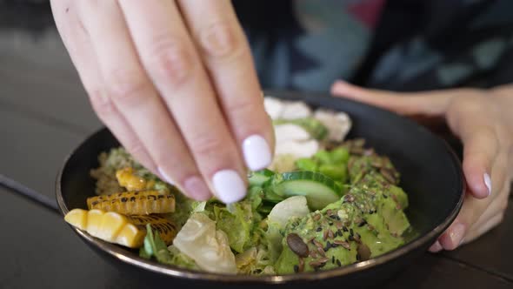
<question>The salad at [276, 207] is how far from the bowl rim at [257, 279] in cm? Leave out the unit.</question>
<answer>7.3</answer>
<question>How long is the salad at [276, 207] in cm? Leave out the unit.</question>
<answer>18.0</answer>
<question>Checking: how far is the salad at [276, 207] from my camera right now in cm? Leave out the unit.</question>
<answer>36.7</answer>
<question>closest to cam between the bowl rim and the cucumber slice at [306, 187]?</question>
<answer>bowl rim</answer>
<question>Give me a length estimate for the bowl rim. [cm] Leave out the unit.</question>
<answer>16.5</answer>
